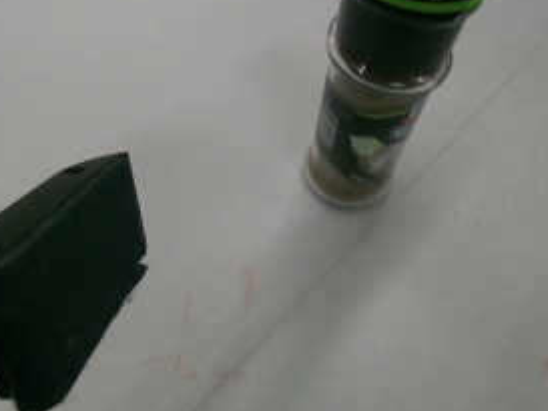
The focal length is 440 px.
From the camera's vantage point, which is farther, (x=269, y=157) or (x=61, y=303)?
(x=269, y=157)

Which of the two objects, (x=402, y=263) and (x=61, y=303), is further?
(x=402, y=263)

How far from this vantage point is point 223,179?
0.664 feet

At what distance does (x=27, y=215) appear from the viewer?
67 millimetres

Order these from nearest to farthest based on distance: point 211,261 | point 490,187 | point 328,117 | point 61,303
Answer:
point 61,303
point 328,117
point 211,261
point 490,187

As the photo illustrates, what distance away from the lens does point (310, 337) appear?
0.166 meters

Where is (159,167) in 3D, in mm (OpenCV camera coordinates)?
(-50, -17, 204)

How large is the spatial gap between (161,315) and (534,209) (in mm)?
178

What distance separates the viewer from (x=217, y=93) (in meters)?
0.229

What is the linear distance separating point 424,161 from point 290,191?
0.071 metres

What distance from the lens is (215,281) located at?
0.580 ft

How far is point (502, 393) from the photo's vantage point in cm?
15.6

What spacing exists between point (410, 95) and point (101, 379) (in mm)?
141

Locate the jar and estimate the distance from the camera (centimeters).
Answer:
[380,99], 13.7 centimeters

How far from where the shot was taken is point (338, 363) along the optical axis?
0.161 m

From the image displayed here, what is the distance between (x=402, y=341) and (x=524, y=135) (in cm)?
14.2

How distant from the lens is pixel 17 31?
24.3cm

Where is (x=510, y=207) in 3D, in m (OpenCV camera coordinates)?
(0.117, 0.001, 0.201)
